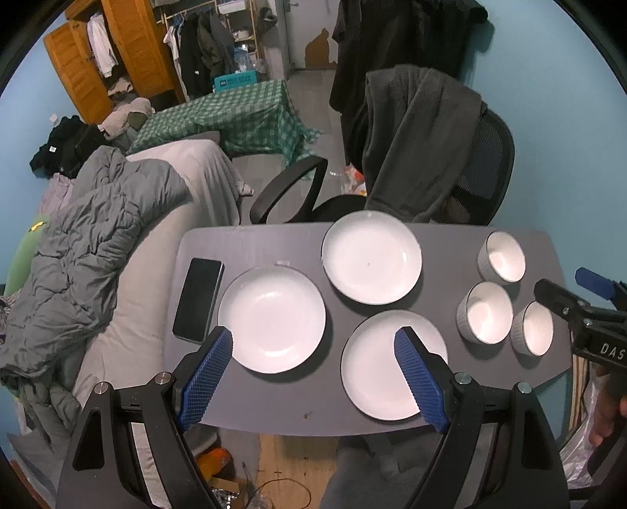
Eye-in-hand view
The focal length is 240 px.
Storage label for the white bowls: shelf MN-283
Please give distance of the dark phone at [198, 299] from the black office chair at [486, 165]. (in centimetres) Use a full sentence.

The vector from the dark phone at [198, 299] to the black office chair at [486, 165] has a length of 66.2 cm.

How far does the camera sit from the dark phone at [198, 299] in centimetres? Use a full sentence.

The camera sees the dark phone at [198, 299] at a depth of 38.5 cm.

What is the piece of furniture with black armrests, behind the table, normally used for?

It is used for sitting on, usually at a desk or table.

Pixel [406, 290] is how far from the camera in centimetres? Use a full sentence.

The picture puts pixel [406, 290] at a depth of 36.3 cm.

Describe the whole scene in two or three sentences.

A grey table with white plates, white bowls and a dark phone stands in a cluttered room with light blue walls. A black office chair draped with a grey cloth is behind it, and a bed with a rumpled grey quilt is on the left. Clothes hang in the background, near an open wooden wardrobe.

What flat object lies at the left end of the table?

A dark phone

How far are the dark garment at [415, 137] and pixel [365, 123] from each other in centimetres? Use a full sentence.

The real-world distance between the dark garment at [415, 137] and pixel [365, 123] is approximately 12.8 cm.

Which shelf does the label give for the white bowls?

Shelf MN-283

